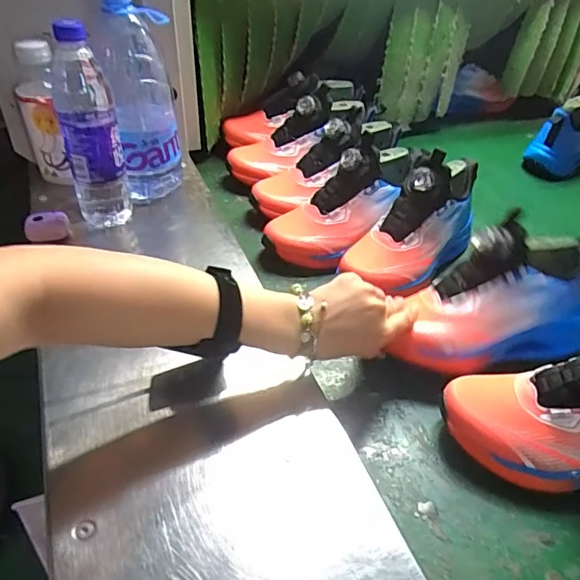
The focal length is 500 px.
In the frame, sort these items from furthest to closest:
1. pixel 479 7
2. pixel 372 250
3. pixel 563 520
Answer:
pixel 479 7
pixel 372 250
pixel 563 520

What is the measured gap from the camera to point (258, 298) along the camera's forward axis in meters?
0.421

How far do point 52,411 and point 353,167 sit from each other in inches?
17.28

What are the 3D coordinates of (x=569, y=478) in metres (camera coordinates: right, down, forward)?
(0.236, 0.159, 0.410)

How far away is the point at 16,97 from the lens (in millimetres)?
653

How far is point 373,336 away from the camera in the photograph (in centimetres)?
43.4

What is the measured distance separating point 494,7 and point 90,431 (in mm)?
946

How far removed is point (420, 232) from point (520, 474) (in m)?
0.305

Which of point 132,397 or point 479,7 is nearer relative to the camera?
point 132,397

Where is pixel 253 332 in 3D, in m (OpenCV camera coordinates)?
(-0.030, 0.035, 0.411)

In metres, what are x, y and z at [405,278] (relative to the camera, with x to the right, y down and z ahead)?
(0.141, -0.013, 0.607)

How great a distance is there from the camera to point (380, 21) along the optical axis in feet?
2.709

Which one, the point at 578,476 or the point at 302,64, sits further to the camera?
the point at 302,64

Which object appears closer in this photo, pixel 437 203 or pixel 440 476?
pixel 440 476

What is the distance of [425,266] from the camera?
621 millimetres

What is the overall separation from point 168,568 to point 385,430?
0.222m

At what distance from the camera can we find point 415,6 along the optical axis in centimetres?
82.0

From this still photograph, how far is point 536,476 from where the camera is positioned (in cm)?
41.4

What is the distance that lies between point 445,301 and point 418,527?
21.9cm

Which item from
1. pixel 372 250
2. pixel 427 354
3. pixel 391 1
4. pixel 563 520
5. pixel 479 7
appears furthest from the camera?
pixel 479 7

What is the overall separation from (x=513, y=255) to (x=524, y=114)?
74.1 centimetres

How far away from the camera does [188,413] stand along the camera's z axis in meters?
0.437

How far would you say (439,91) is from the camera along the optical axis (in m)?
0.933
